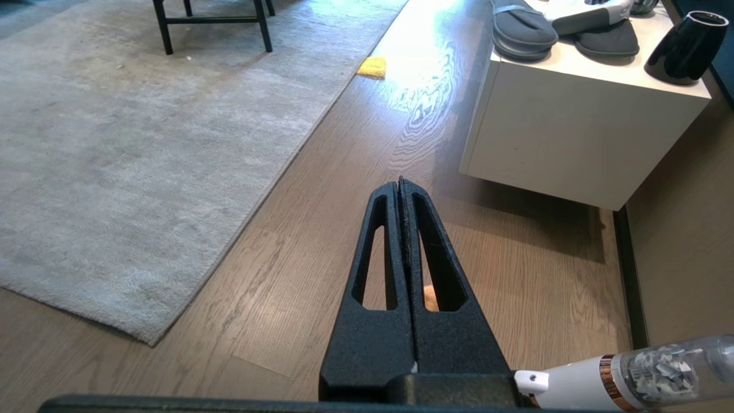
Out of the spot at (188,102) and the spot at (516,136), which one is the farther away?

The spot at (188,102)

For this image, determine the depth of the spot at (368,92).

Around 1353 mm

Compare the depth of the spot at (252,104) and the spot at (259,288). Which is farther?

The spot at (252,104)

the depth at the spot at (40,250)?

Around 852 mm

